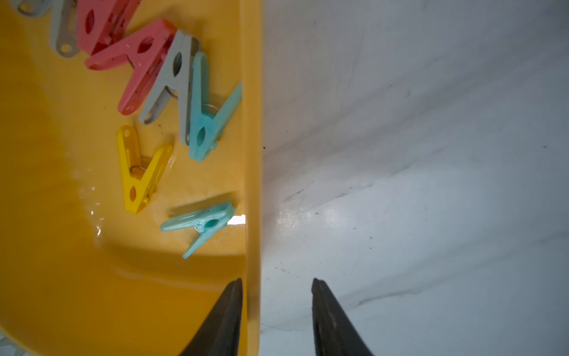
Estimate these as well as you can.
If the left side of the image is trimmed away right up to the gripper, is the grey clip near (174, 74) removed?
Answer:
yes
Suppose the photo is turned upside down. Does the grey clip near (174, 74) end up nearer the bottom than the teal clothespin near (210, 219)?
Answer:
yes
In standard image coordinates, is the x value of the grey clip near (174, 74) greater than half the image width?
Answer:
no
